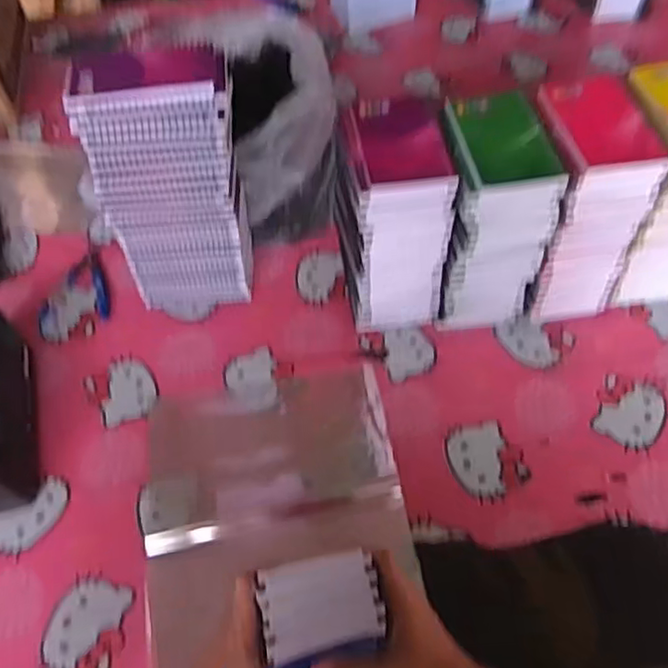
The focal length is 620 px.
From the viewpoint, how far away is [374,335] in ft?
2.413

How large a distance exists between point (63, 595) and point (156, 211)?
0.386 meters

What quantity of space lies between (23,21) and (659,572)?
4.275ft

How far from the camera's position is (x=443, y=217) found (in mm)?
593

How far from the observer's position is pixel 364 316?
72.0 centimetres

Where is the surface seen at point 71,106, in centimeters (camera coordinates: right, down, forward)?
(-23.1, -20.1, 54.4)

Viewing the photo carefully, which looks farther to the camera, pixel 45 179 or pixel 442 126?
pixel 45 179

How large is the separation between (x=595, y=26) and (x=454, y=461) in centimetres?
91.1

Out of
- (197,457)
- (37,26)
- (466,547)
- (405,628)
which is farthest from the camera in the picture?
(37,26)

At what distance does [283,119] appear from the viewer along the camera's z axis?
719mm

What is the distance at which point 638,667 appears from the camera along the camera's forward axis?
0.532m

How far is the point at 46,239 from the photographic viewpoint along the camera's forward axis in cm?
87.1

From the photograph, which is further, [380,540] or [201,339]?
[201,339]

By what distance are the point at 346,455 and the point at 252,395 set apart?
12.9 cm

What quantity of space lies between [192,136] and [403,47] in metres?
0.666

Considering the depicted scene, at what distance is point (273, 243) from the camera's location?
80.3 cm

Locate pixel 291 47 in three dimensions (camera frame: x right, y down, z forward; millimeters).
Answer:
(-61, -411, 886)

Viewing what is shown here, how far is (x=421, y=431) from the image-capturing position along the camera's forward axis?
66.2 centimetres

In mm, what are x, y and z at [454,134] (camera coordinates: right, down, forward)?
(115, -190, 589)

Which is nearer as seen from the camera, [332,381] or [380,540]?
[380,540]

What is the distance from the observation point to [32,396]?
2.316 feet

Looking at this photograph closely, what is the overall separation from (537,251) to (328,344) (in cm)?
25.5

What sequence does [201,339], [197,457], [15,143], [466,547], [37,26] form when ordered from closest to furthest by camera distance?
1. [466,547]
2. [197,457]
3. [201,339]
4. [15,143]
5. [37,26]
